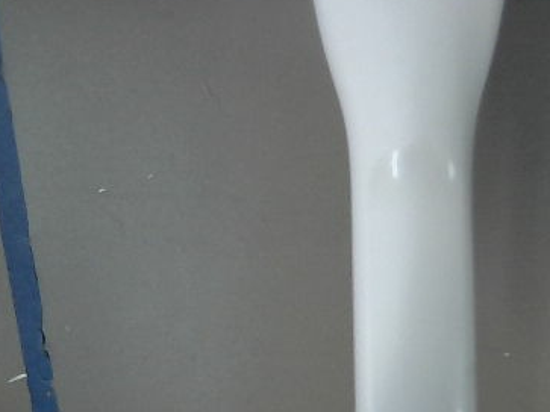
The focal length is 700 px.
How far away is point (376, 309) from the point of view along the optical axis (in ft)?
0.438

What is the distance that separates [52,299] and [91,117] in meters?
0.070

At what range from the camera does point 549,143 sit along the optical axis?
250 millimetres

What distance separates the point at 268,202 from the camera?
0.258 meters

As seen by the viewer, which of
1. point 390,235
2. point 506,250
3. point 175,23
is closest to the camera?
point 390,235

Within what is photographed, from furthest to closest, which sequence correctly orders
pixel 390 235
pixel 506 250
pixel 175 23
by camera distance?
pixel 506 250 → pixel 175 23 → pixel 390 235

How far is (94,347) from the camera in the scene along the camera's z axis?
0.904ft

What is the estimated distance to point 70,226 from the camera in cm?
26.2

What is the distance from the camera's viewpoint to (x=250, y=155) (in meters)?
0.253

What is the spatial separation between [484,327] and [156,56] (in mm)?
159

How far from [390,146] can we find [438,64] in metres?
0.018

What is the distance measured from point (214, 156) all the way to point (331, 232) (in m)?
0.050

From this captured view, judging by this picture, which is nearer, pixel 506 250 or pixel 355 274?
pixel 355 274

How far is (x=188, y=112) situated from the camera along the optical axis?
250mm

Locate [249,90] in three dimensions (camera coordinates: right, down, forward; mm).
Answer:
(-8, -39, 247)

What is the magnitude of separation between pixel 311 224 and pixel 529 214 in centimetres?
8.3

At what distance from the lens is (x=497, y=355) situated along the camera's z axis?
0.904 ft

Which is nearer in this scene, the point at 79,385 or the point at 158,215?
the point at 158,215

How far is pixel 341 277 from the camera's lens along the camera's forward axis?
267mm

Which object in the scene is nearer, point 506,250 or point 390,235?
point 390,235

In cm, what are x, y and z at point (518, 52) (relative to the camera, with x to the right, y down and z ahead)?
(8.4, -5.4, 24.2)

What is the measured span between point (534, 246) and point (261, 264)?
0.105m

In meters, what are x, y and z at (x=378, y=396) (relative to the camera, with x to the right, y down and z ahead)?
(0.020, 0.036, 0.131)
